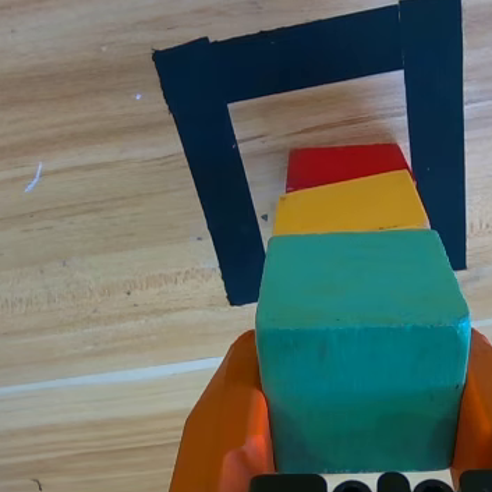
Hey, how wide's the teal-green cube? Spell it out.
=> Four centimetres.
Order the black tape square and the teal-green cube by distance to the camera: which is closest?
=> The teal-green cube.
